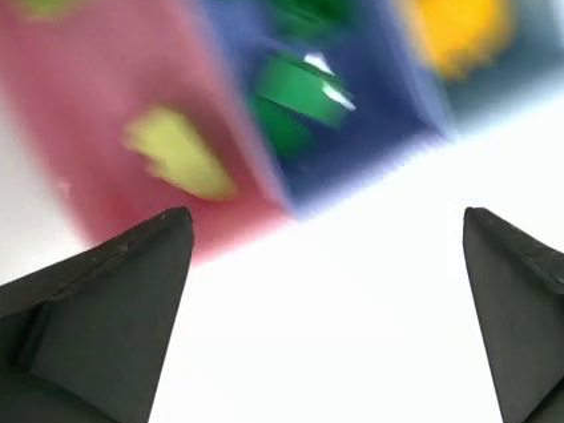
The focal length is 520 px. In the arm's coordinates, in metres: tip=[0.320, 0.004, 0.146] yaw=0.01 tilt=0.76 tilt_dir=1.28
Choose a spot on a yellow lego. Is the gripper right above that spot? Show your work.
Yellow lego: pixel (161, 135)
Going straight down, the gripper lands at: (278, 168)
Offset right in the image ≈ -0.049 m
Offset up in the image ≈ 0.015 m
Image right, in the arm's axes = (cos(yaw), sin(yaw)) = (cos(0.01), sin(0.01)) = (1.000, 0.010)
Image up, in the arm's axes = (-sin(yaw), cos(yaw)) = (-0.010, 1.000)
Move = offset right × image right + offset up × image up = -0.049 × (1.000, 0.010) + 0.015 × (-0.010, 1.000) = (-0.049, 0.015) m
New position = tip + move = (0.320, 0.004) + (-0.049, 0.015) = (0.271, 0.019) m
Distance to move = √((-0.049)² + 0.015²) = 0.051 m
Lined up (within 0.02 m)? 0.051 ≥ 0.02, so no
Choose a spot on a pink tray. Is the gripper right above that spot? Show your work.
Pink tray: pixel (81, 75)
Going straight down, the gripper lands at: (278, 168)
Offset right in the image ≈ -0.086 m
Offset up in the image ≈ 0.042 m
Image right, in the arm's axes = (cos(yaw), sin(yaw)) = (cos(0.01), sin(0.01)) = (1.000, 0.010)
Image up, in the arm's axes = (-sin(yaw), cos(yaw)) = (-0.010, 1.000)
Move = offset right × image right + offset up × image up = -0.086 × (1.000, 0.010) + 0.042 × (-0.010, 1.000) = (-0.086, 0.041) m
New position = tip + move = (0.320, 0.004) + (-0.086, 0.041) = (0.234, 0.045) m
Distance to move = √((-0.086)² + 0.041²) = 0.095 m
Lined up (within 0.02 m)? 0.095 ≥ 0.02, so no
